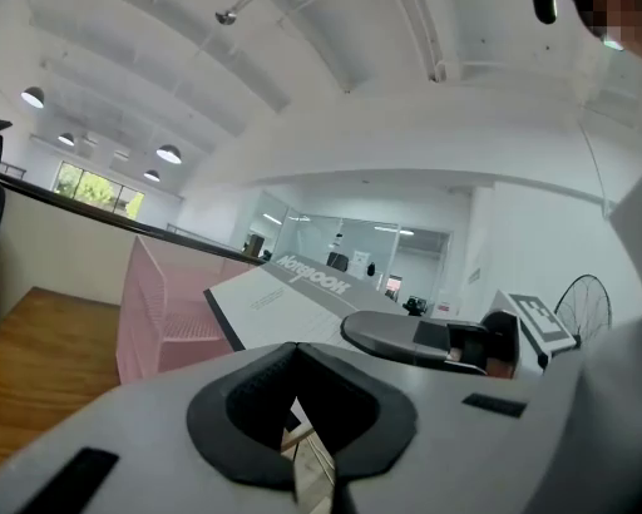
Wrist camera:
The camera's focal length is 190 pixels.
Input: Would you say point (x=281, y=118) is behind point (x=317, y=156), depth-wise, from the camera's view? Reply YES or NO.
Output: YES
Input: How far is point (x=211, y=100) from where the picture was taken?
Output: About 2.53 meters
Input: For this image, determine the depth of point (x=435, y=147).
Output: About 1.45 meters
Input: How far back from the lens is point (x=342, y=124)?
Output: About 2.04 meters
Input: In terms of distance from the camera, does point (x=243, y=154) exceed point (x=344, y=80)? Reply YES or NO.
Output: YES
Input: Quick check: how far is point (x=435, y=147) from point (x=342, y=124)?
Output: About 1.15 meters
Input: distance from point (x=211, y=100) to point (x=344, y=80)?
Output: About 2.48 meters
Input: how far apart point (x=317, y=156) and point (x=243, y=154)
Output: About 1.85 meters
